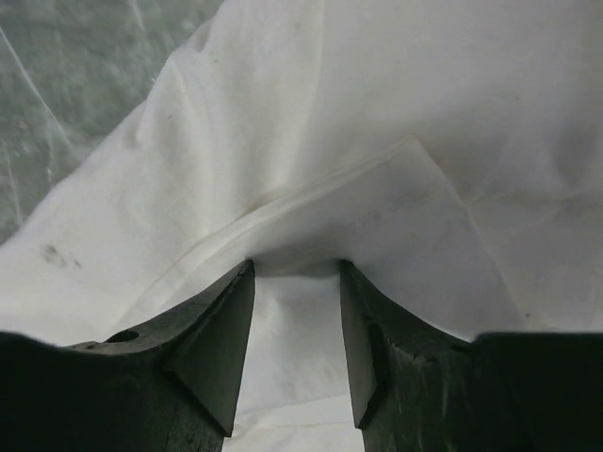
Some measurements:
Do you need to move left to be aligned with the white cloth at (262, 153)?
yes
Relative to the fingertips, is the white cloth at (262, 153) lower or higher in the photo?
higher
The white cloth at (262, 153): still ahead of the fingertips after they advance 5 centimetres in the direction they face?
no
